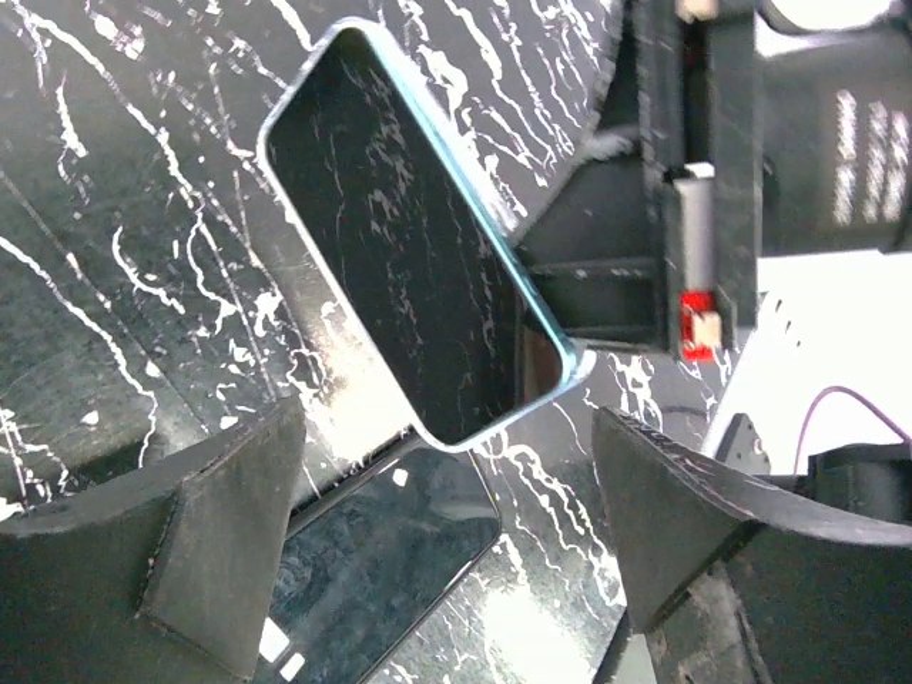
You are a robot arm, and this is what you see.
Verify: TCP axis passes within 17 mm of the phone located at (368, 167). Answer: no
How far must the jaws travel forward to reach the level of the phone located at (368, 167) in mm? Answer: 93 mm ahead.
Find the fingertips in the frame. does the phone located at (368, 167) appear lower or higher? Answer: The phone located at (368, 167) is higher in the frame.
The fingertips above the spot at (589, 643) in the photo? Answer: Yes.
